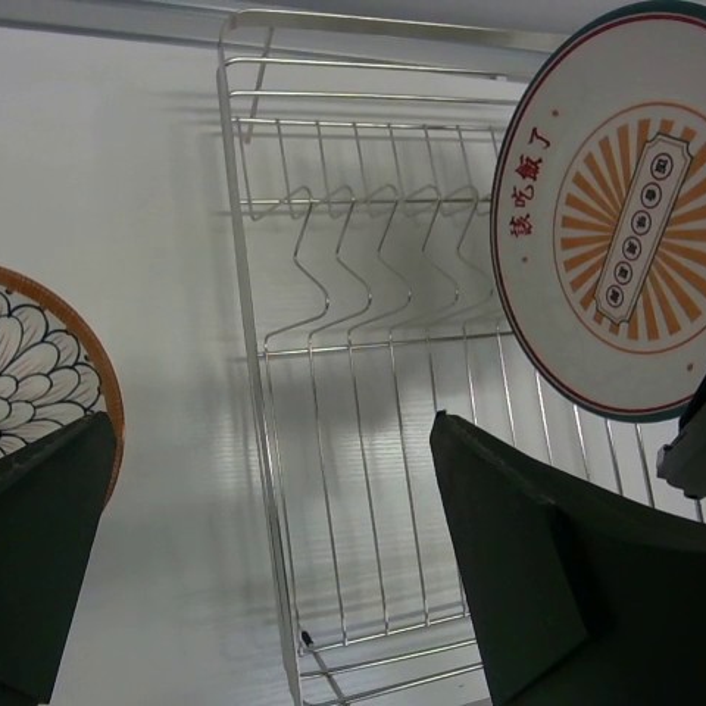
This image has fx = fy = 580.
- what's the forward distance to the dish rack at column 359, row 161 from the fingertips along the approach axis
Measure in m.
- I'd say 0.325 m.
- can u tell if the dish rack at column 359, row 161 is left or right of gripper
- right
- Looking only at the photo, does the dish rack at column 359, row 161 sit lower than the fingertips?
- No.
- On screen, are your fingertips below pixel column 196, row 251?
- Yes.
